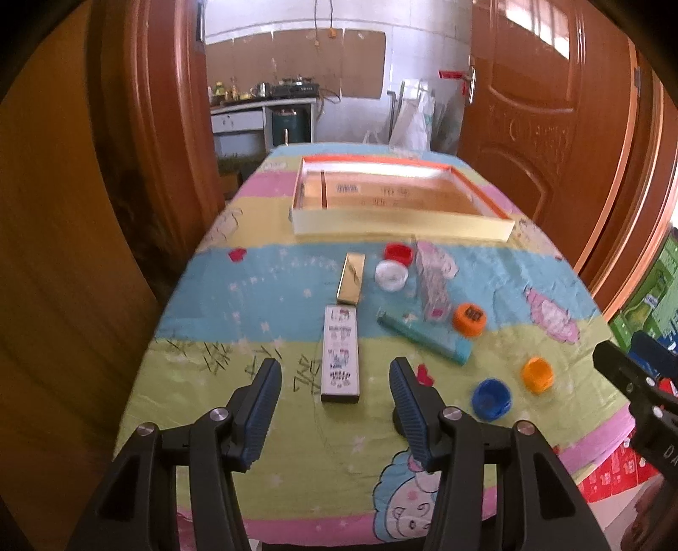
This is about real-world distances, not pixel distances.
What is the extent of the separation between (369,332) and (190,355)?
0.468 feet

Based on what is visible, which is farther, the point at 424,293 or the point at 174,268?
the point at 174,268

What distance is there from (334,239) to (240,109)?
1685 mm

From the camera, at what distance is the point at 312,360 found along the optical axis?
183 mm

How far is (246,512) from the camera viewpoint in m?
0.105

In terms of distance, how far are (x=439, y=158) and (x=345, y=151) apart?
26.3 centimetres

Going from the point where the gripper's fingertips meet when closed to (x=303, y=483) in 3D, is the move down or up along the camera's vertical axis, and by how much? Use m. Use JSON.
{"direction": "down", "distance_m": 0.074}

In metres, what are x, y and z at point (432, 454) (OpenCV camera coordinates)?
(0.028, 0.046, 0.062)

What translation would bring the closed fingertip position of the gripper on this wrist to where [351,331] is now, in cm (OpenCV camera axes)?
(1.1, -0.9, 5.9)

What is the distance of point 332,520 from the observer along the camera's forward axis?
10.6 centimetres

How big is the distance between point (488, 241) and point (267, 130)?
1713mm

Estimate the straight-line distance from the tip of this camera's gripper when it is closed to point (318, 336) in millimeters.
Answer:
68

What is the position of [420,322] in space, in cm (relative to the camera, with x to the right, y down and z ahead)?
(6.6, 2.0, 19.6)

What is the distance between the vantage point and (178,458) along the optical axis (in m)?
0.060

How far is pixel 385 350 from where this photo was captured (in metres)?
0.190

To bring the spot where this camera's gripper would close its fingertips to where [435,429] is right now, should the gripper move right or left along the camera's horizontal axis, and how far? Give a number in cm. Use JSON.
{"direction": "right", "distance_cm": 3.1}

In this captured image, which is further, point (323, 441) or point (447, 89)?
point (447, 89)

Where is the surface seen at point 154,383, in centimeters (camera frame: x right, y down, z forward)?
(-13.9, 6.6, 15.4)

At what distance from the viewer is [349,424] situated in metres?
0.150

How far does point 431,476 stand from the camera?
0.124 m

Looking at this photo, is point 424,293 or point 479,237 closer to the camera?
point 424,293

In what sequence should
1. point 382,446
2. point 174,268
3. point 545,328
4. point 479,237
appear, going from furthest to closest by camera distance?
point 479,237 → point 174,268 → point 545,328 → point 382,446

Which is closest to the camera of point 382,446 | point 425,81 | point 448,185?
point 382,446

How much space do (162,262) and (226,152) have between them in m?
2.008

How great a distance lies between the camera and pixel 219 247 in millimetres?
270

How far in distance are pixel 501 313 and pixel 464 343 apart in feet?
0.245

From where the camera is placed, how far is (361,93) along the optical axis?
1.624 metres
